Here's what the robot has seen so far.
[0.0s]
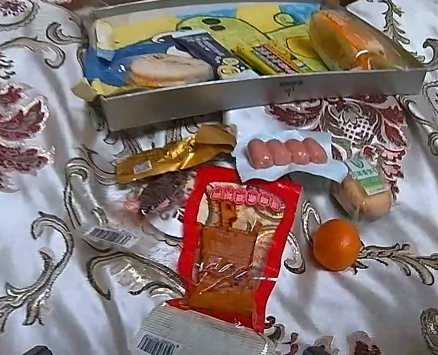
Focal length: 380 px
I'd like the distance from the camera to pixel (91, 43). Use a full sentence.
Looking through the camera, pixel (91, 43) is about 16.7 inches away.
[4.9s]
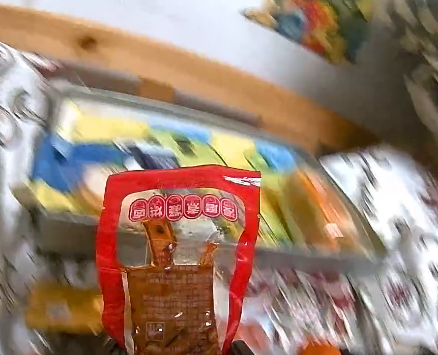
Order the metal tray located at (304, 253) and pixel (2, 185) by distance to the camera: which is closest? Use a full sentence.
The metal tray located at (304, 253) and pixel (2, 185) differ in depth, and the closer of them is pixel (2, 185).
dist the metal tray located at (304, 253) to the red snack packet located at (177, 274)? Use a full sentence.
distance from the metal tray located at (304, 253) to the red snack packet located at (177, 274) is roughly 8.7 inches
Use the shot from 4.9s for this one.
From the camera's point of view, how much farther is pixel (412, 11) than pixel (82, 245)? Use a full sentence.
Measured from the camera, pixel (412, 11) sits behind pixel (82, 245) by 7.0 inches.
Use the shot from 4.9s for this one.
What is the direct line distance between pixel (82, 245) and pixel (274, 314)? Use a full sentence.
The segment joining pixel (82, 245) and pixel (274, 314) has a length of 6.6 inches.
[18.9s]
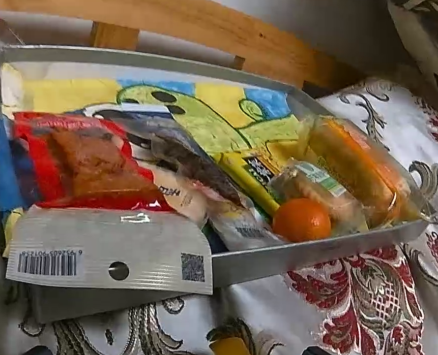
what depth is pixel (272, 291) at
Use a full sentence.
In camera coordinates, pixel (272, 291) has a depth of 8.2 inches.
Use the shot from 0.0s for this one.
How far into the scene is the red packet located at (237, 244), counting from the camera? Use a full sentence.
The red packet located at (237, 244) is at a depth of 9.3 inches.
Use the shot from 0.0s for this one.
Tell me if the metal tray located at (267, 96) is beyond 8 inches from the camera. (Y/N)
Y
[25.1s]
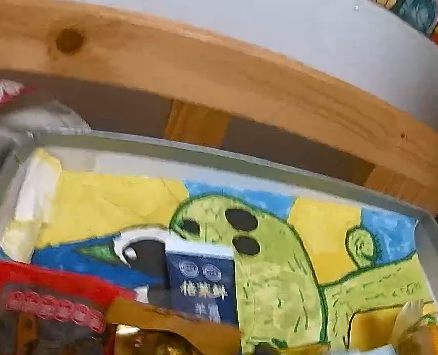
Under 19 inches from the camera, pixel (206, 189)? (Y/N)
Y
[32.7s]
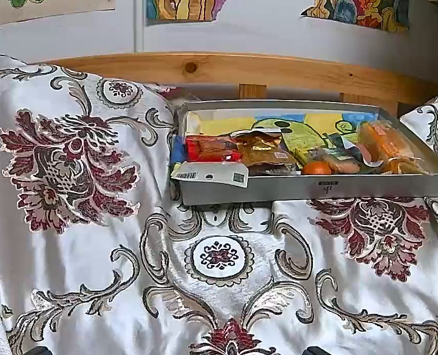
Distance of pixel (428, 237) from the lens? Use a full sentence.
The camera is separated from pixel (428, 237) by 15.7 inches.
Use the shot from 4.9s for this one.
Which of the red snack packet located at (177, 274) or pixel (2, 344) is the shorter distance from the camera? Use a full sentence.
Of the red snack packet located at (177, 274) and pixel (2, 344), the lower depth value goes to the red snack packet located at (177, 274).
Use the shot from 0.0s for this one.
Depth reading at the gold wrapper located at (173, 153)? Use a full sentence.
As far as I can tell, the gold wrapper located at (173, 153) is 11.6 inches from the camera.
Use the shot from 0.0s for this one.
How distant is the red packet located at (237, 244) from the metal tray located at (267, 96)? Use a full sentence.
The distance of the metal tray located at (267, 96) from the red packet located at (237, 244) is about 6.6 inches.
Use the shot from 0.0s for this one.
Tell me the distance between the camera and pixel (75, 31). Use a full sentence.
The camera sees pixel (75, 31) at a depth of 15.2 inches.
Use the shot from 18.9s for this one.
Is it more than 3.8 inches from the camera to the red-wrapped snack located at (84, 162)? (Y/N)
Y
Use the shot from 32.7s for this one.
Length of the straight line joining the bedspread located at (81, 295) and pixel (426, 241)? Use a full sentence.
The Euclidean distance from the bedspread located at (81, 295) to pixel (426, 241) measures 14.7 inches.
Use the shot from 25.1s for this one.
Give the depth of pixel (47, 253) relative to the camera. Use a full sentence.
Pixel (47, 253) is at a depth of 8.2 inches.
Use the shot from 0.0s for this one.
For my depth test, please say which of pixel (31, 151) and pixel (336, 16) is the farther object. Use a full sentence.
Depth comparison of pixel (31, 151) and pixel (336, 16): the farther is pixel (336, 16).
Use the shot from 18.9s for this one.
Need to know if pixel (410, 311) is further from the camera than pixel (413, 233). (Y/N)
N
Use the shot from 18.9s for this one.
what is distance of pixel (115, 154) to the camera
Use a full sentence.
Pixel (115, 154) sits 7.4 inches from the camera.
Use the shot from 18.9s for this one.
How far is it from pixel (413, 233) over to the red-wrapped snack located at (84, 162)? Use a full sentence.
The red-wrapped snack located at (84, 162) lies at a distance from pixel (413, 233) of about 11.3 inches.
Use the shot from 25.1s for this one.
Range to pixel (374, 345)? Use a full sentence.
As far as I can tell, pixel (374, 345) is 9.1 inches from the camera.
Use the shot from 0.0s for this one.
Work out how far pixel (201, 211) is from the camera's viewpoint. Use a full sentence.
The z-distance from the camera to pixel (201, 211) is 10.5 inches.
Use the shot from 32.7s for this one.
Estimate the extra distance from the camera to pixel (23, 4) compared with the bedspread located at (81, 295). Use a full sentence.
With the bedspread located at (81, 295) set to zero depth, pixel (23, 4) sits at 13.3 inches.
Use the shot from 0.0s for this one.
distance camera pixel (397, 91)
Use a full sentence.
The depth at pixel (397, 91) is 15.4 inches.
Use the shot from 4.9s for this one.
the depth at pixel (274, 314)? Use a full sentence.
In camera coordinates, pixel (274, 314) has a depth of 11.9 inches.
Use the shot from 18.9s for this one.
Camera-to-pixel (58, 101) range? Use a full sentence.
The distance between the camera and pixel (58, 101) comes out to 11.6 inches.
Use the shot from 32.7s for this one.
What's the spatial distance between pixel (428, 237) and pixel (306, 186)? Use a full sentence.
Measured point to point, pixel (428, 237) and pixel (306, 186) are 6.3 inches apart.
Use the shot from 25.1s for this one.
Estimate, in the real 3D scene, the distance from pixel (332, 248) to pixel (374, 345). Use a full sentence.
The segment joining pixel (332, 248) and pixel (374, 345) has a length of 3.3 inches.
